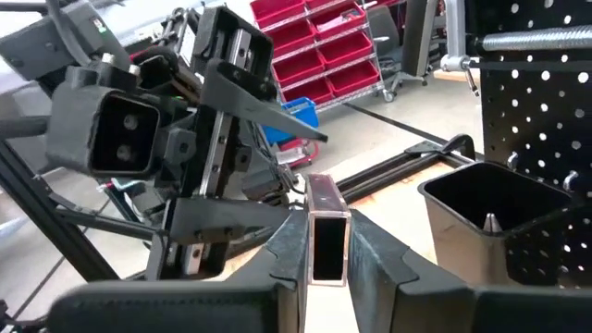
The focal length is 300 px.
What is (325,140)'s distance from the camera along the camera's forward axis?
166 millimetres

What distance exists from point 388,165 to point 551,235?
464 millimetres

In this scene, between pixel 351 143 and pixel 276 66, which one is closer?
pixel 351 143

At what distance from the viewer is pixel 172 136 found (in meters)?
0.18

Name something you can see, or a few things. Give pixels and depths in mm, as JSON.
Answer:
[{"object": "grey rectangular metal bar", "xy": [326, 249], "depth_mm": 95}]

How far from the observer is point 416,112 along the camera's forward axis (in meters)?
2.90

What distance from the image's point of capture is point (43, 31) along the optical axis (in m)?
0.18

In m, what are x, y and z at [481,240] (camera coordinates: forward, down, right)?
(0.219, 0.053, 0.137)

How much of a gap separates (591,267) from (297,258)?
31.3cm

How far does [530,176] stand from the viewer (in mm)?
269

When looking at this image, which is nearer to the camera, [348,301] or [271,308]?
[271,308]

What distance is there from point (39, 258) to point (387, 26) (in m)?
4.45

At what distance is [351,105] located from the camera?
12.579ft

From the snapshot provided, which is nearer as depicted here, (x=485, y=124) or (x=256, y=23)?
(x=485, y=124)

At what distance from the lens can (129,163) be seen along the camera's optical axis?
17.3 cm

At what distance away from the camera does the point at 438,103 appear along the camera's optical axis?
2916 millimetres

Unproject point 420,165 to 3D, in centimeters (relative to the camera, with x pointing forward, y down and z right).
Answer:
(64.3, -0.6, 26.7)

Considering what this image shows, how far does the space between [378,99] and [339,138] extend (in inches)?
40.36
